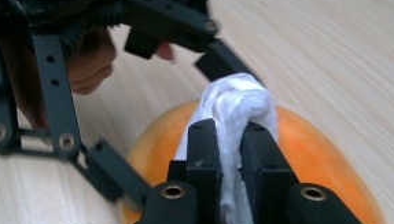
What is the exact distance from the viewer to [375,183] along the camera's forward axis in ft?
0.74

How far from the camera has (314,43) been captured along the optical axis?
0.34 meters

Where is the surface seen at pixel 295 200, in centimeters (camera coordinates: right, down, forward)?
(2.2, 1.9, 6.5)

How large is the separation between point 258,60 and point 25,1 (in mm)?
236

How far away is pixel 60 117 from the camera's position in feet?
0.38

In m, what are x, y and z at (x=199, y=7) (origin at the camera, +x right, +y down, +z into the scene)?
(0.001, -0.055, 0.159)

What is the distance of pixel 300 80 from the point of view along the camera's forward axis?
0.978ft

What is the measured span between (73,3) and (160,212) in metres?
0.10

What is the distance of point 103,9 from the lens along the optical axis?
140mm

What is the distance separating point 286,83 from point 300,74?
0.069 feet

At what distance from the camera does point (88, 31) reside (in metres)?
0.14

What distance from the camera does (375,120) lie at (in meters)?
0.27

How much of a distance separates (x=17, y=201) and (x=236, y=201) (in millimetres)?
185

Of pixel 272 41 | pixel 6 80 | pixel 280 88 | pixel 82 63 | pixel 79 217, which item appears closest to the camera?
pixel 6 80

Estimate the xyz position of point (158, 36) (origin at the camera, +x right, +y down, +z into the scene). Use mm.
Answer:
(-19, -38, 153)

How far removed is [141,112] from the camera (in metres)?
0.26

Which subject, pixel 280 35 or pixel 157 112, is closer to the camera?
pixel 157 112

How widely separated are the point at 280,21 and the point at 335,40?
0.220 ft

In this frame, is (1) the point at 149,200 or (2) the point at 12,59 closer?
(1) the point at 149,200

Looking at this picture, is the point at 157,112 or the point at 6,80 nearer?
the point at 6,80

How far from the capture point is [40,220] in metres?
0.20

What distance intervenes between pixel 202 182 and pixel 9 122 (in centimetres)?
8.2

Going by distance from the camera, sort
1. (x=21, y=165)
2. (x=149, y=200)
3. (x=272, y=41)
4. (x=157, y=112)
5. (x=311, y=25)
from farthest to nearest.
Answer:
(x=311, y=25), (x=272, y=41), (x=157, y=112), (x=21, y=165), (x=149, y=200)
